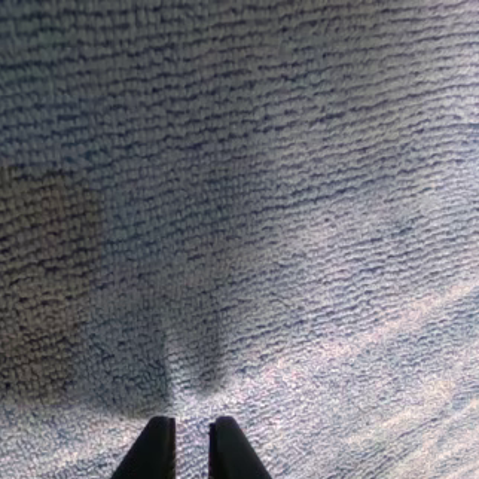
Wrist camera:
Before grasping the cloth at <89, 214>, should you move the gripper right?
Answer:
No.
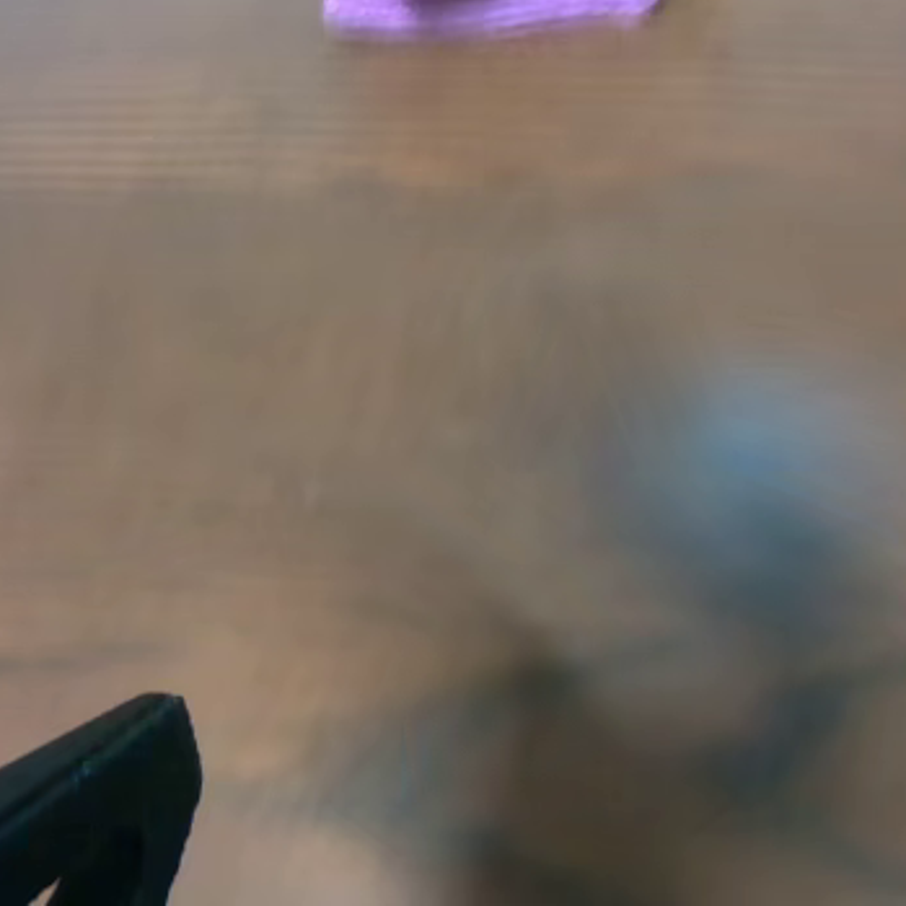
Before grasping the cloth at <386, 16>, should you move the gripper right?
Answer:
No.
